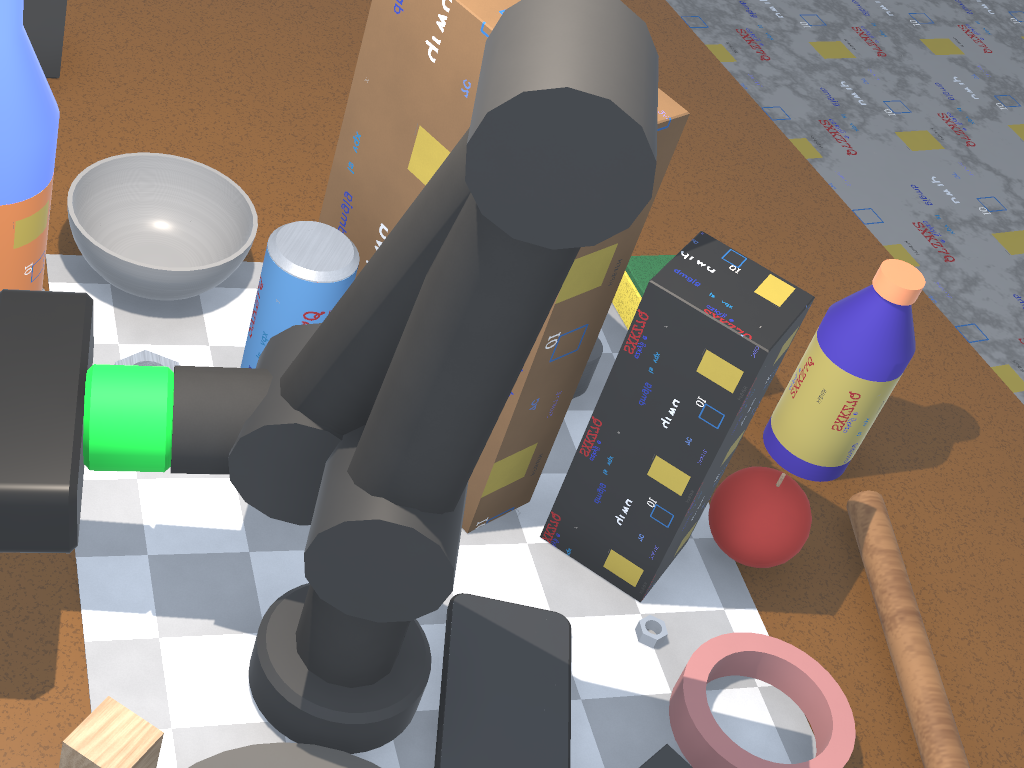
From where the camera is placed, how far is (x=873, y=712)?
94.9 cm

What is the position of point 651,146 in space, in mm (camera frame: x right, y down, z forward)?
(51, -86, 577)

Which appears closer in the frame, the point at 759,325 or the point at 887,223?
the point at 759,325

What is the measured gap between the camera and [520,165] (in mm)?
584

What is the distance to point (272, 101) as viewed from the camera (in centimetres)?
124.0

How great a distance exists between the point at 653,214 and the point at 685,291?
0.437 metres

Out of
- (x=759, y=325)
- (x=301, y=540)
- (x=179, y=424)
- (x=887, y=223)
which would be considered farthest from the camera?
(x=887, y=223)

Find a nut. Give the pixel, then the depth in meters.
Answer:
(653, 626), 0.944 meters

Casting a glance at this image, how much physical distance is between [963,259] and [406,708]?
6.871 ft

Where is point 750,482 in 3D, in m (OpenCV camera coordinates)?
(0.147, 0.061, 0.981)

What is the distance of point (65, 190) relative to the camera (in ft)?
3.592

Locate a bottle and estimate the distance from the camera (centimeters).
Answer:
(846, 376), 102.6 centimeters

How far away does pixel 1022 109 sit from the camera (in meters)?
3.181

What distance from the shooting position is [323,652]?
2.631 feet

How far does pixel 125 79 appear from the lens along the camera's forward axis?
1.208 metres

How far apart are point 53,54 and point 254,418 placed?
0.513m

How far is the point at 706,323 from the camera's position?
835 millimetres

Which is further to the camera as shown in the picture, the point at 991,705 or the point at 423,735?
the point at 991,705

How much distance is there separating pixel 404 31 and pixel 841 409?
38.9 cm
